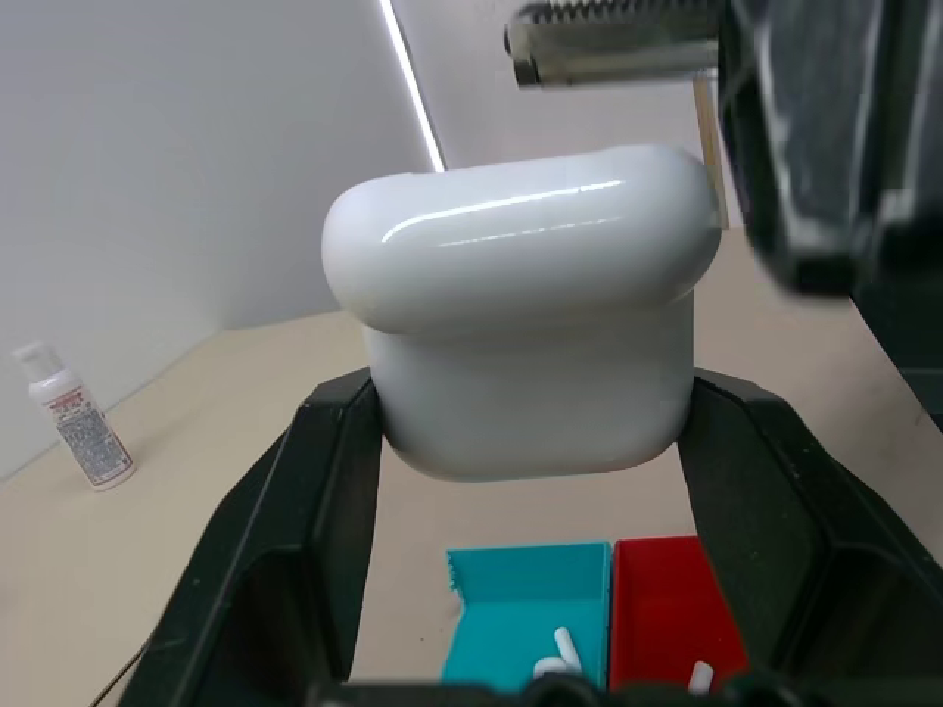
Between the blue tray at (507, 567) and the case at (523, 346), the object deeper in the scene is the blue tray.
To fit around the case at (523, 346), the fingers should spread 46mm.
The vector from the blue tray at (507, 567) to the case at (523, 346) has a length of 184mm.
